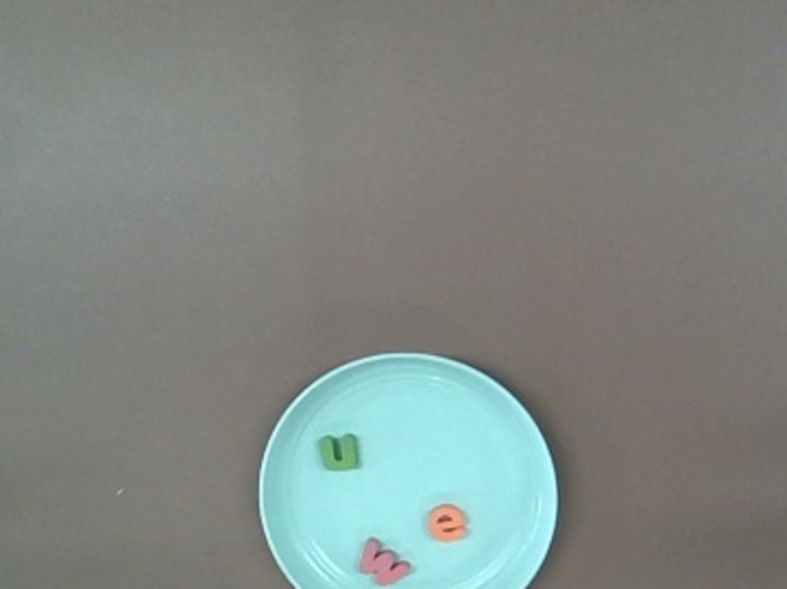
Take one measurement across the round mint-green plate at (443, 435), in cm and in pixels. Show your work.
Actual size ≈ 19.8 cm
Edge pixels: (260, 496), (557, 496)
Size in pixels = 557 - 260 = 297 px
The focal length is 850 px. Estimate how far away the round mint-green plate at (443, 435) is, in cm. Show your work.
Depth = focal length · actual size / size in pixels = 850 · 19.8 / 297 = 56.7 cm
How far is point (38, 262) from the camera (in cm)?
57.0
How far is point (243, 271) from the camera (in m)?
0.563
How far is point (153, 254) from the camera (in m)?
0.564
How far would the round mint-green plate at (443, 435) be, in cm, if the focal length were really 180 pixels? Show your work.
Depth = focal length · actual size / size in pixels = 180 · 19.8 / 297 = 12.0 cm
